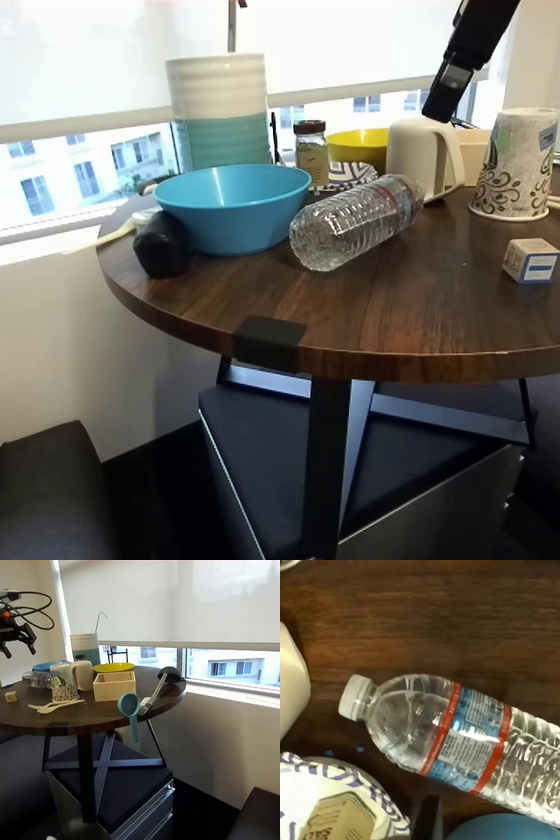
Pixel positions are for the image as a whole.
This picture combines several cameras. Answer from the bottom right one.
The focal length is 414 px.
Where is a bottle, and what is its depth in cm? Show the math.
Location: (480, 745)
Edges: (470, 793), (504, 704)
Size in the image = √((504 - 470)² + (793 - 704)²) = 95 px
Physical size ≈ 5.3 cm
Depth = focal length · physical size / size in the image = 414 · 5.3 / 95 = 23.1 cm
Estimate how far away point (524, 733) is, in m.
0.230
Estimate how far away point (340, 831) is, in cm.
32.8
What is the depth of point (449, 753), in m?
0.222
